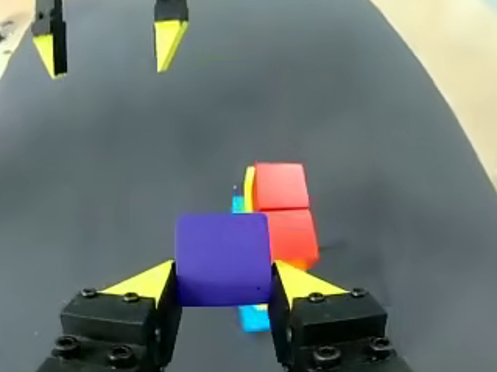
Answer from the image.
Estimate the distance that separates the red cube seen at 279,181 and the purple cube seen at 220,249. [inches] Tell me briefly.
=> It comes to 4.0 inches.
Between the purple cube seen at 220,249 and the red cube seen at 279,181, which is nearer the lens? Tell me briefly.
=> The purple cube, by the look of it.
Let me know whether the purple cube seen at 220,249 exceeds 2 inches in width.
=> no
